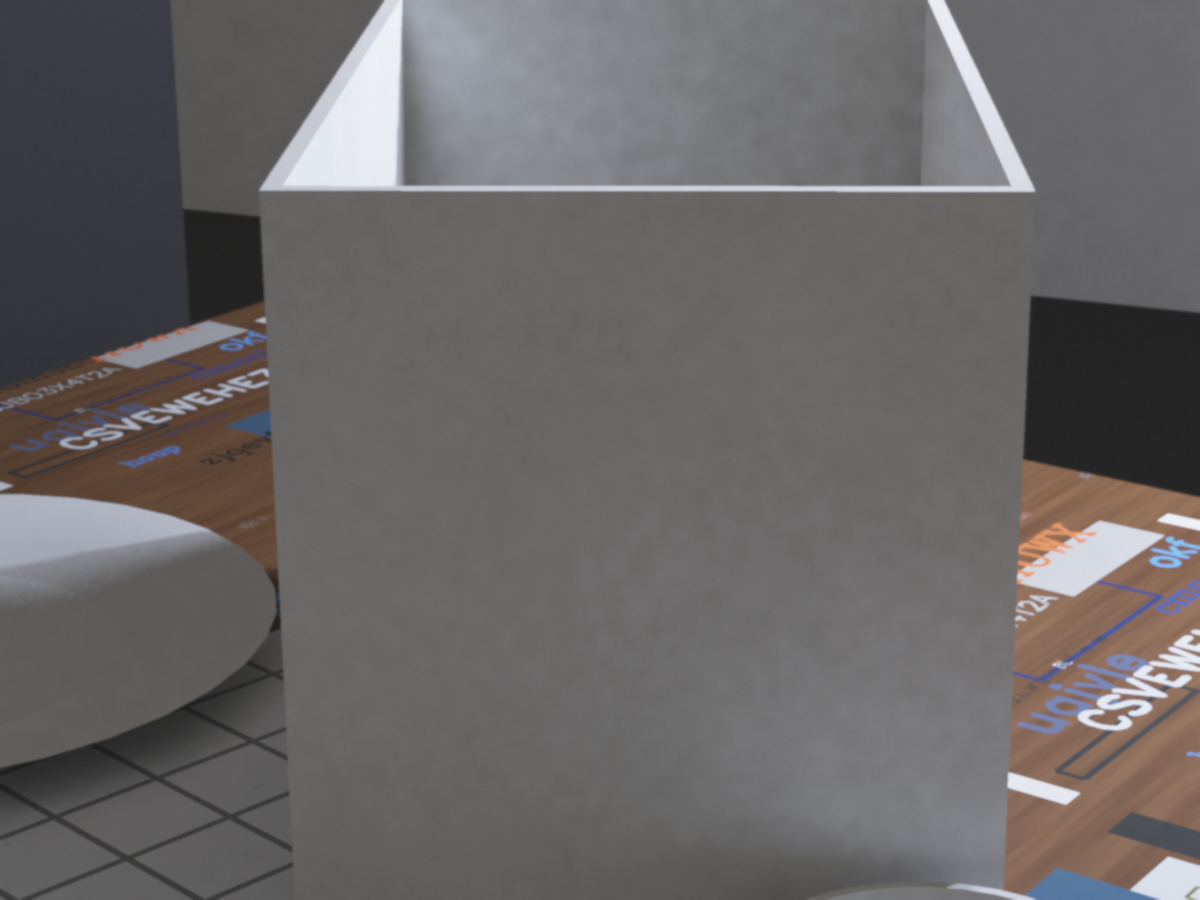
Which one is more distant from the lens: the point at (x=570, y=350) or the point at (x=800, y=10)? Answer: the point at (x=800, y=10)
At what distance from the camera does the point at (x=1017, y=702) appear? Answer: 92.6 centimetres
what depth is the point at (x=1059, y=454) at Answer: 357.6 centimetres
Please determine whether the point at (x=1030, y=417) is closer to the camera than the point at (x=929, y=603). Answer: no
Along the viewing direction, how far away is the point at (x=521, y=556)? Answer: 73.1 centimetres
